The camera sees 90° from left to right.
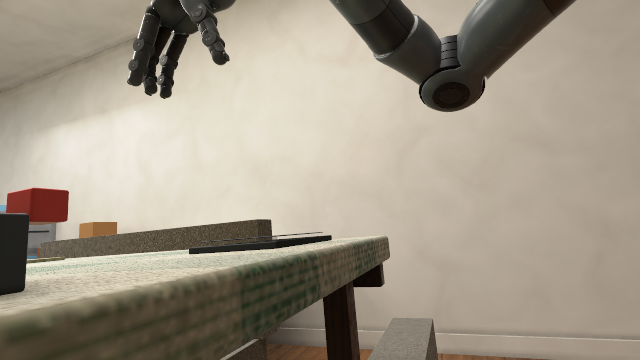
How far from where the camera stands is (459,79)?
45.2cm

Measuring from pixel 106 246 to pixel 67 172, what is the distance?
80.50 inches

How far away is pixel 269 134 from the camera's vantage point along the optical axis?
8.654 ft

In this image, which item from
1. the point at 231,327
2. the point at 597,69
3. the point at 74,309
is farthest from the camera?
the point at 597,69

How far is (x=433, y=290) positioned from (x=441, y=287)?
0.053 metres

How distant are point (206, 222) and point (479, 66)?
268.1 centimetres

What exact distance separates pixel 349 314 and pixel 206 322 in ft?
1.920

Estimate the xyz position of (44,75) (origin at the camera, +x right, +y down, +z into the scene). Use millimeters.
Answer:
(-3442, -1306, 3993)

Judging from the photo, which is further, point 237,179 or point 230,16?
point 230,16

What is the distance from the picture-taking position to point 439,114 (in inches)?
84.59

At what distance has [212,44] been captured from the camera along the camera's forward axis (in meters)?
0.356

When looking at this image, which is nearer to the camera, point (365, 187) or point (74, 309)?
point (74, 309)

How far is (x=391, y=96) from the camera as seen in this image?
7.507 ft

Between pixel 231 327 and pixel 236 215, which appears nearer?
pixel 231 327

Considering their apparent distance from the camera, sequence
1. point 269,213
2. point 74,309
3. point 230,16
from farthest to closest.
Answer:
point 230,16 → point 269,213 → point 74,309

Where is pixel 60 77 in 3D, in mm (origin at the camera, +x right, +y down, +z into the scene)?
(-3132, -1237, 3858)

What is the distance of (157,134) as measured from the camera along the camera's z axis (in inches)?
123.01

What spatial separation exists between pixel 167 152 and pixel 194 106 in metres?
0.512

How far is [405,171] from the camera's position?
218.8 centimetres

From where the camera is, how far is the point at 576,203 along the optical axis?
180.9 centimetres

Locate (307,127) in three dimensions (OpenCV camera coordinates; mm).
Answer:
(-98, -413, 2513)

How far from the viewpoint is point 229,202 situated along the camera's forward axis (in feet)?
8.878

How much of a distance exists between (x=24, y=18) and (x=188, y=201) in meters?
2.366
